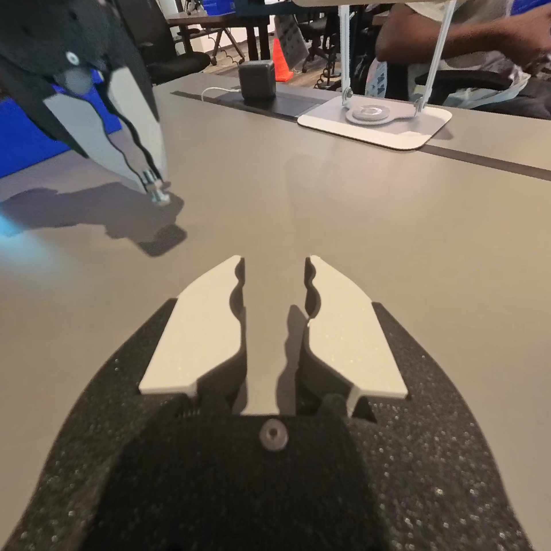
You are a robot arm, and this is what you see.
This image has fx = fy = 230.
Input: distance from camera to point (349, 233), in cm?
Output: I'd estimate 24.8 centimeters.
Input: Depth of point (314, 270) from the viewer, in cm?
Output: Maybe 11.3 centimeters.
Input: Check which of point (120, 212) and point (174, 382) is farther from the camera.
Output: My answer is point (120, 212).
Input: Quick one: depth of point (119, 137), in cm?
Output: Its depth is about 47.2 centimeters.
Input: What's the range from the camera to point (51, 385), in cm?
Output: Point (51, 385) sits about 17.7 centimeters away.
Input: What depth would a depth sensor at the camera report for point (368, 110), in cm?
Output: 40.7 centimeters from the camera.
